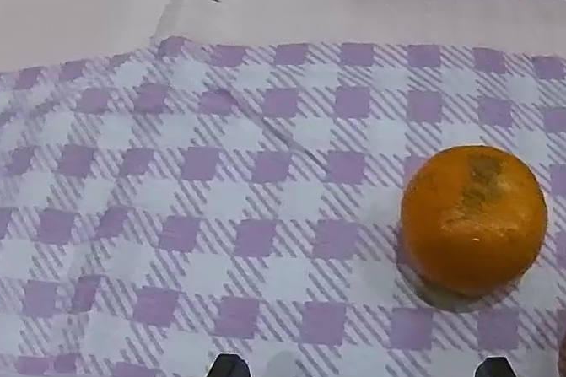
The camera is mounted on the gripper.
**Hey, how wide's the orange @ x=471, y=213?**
41mm.

